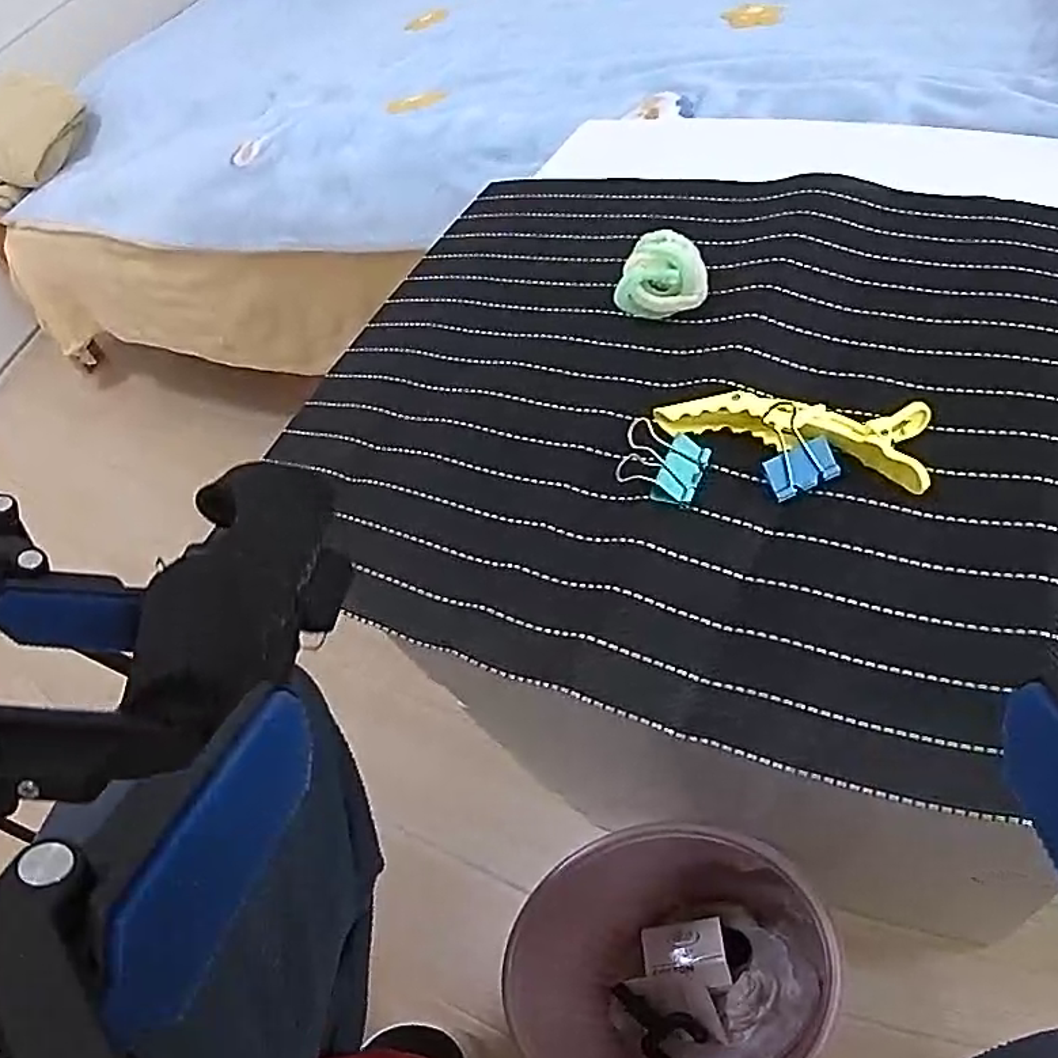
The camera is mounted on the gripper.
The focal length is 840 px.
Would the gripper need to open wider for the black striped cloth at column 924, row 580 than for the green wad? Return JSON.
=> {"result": "yes"}
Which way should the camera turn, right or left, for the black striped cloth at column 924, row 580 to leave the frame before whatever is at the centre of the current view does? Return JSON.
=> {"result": "left"}
